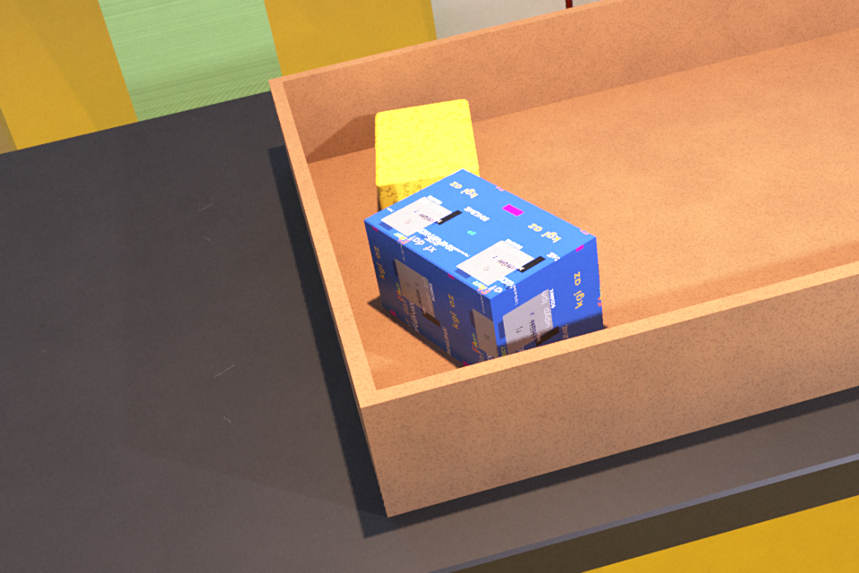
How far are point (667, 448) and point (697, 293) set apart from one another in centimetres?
13.2

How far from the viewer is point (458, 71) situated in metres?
0.897

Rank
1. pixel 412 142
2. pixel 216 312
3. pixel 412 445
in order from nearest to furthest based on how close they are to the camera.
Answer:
pixel 412 445, pixel 216 312, pixel 412 142

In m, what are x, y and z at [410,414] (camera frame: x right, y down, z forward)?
(-0.009, 0.062, 0.560)

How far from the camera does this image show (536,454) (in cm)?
59.3

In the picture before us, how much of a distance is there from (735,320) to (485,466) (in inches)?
5.71

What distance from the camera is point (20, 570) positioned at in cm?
60.2

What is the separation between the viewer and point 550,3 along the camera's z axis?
6.040ft

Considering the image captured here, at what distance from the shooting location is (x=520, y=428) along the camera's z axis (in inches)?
22.86

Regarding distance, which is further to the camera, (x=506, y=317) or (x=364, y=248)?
(x=364, y=248)

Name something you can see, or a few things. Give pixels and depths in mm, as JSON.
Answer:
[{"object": "box", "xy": [484, 269], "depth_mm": 636}]

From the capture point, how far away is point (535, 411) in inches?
22.71

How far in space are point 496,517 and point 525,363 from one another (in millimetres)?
83

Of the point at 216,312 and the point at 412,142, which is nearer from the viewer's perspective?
the point at 216,312

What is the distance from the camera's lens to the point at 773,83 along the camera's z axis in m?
0.902

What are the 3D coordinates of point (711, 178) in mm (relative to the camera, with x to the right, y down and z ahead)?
(196, -75, 803)

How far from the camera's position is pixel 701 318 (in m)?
0.568

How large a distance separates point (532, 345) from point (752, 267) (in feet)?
0.526
